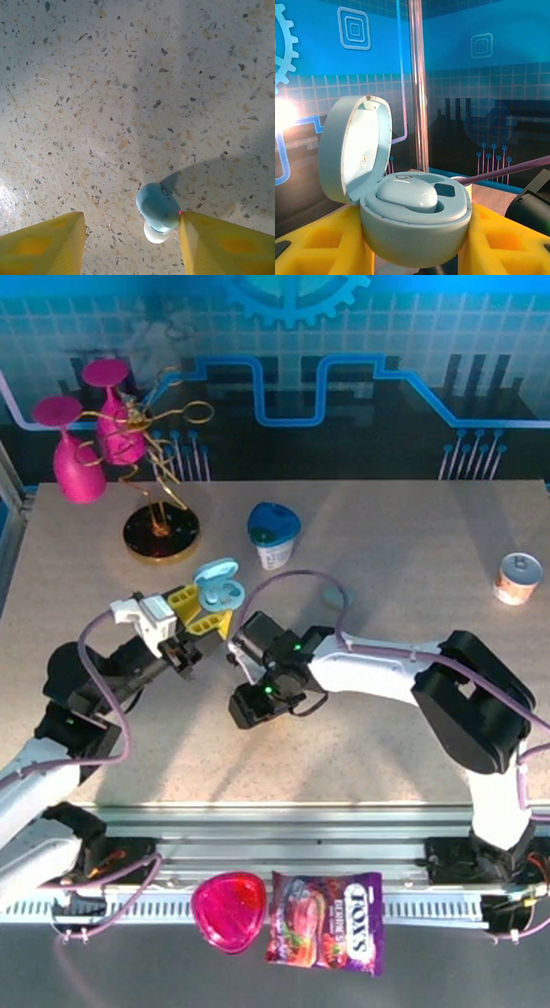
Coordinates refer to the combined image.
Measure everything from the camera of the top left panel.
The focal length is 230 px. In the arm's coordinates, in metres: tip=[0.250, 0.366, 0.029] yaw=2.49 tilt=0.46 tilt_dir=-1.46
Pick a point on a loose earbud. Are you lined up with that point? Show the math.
Loose earbud: pixel (158, 207)
Spot straight below the gripper: (137, 215)
Gap right in the image ≈ 0.010 m
Gap up in the image ≈ 0.005 m
Image right, in the arm's axes = (cos(yaw), sin(yaw)) = (cos(2.49), sin(2.49)) = (-0.795, 0.606)
Image up, in the arm's axes = (-sin(yaw), cos(yaw)) = (-0.606, -0.795)
Move = gap right × image right + gap up × image up = 0.010 × (-0.795, 0.606) + 0.005 × (-0.606, -0.795) = (-0.011, 0.002) m
Goal = tip + move = (0.250, 0.366) + (-0.011, 0.002) = (0.239, 0.368) m
Distance to move = √((-0.011)² + 0.002²) = 0.011 m
Lined up (within 0.02 m)? 0.011 < 0.02, so yes
